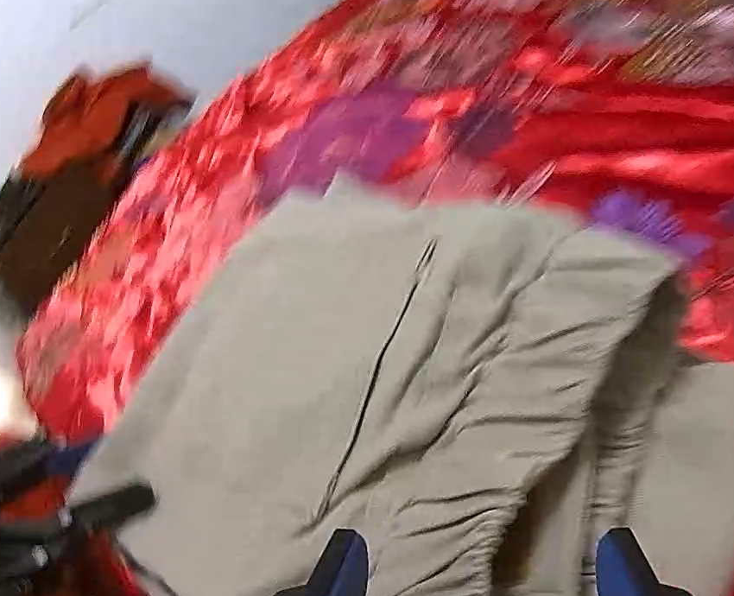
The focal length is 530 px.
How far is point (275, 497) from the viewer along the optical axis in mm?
195

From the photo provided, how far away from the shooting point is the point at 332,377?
0.211 metres

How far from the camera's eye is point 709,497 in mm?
125

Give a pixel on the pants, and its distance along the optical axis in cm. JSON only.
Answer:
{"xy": [368, 382], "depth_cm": 19.7}

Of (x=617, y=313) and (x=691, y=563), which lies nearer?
(x=691, y=563)

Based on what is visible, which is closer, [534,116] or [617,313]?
[617,313]

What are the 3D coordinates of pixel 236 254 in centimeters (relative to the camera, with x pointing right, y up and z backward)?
(-8.2, 2.9, -32.6)

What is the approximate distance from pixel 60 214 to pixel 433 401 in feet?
5.209

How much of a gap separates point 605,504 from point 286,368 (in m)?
0.146

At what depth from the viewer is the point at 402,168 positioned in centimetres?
34.5

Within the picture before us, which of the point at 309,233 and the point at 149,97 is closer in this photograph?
the point at 309,233

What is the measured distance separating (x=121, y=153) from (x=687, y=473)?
179.1 centimetres

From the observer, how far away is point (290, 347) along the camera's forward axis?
238mm

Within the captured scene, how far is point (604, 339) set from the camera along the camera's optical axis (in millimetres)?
148

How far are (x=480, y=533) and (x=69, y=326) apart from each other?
0.552 metres

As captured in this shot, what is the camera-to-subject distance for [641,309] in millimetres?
150

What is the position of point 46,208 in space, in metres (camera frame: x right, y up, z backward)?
(-0.972, 0.311, -1.373)

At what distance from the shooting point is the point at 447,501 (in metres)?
0.141
